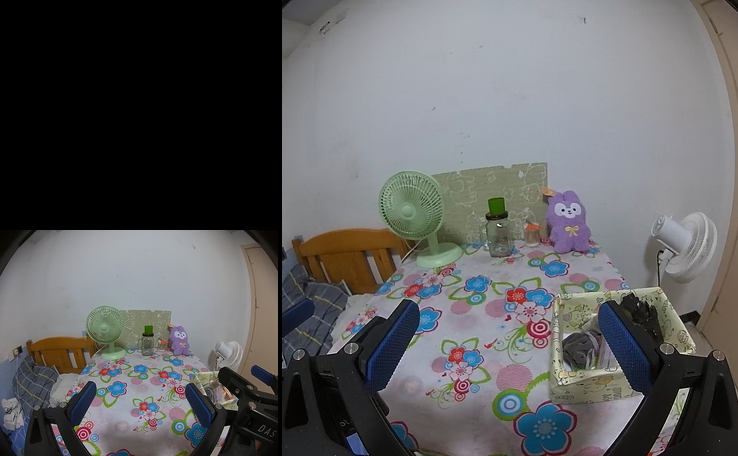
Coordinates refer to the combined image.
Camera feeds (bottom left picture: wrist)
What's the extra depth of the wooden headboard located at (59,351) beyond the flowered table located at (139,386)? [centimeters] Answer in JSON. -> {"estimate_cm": 32.8}
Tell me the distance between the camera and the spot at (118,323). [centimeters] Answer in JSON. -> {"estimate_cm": 53.0}
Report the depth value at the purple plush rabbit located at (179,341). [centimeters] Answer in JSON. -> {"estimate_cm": 67.9}
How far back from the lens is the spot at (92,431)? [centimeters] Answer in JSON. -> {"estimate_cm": 22.8}
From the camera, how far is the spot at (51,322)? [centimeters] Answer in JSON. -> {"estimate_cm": 67.3}
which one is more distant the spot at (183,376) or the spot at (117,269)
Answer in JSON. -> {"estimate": "spot at (117,269)"}
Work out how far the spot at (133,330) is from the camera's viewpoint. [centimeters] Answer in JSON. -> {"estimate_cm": 76.5}
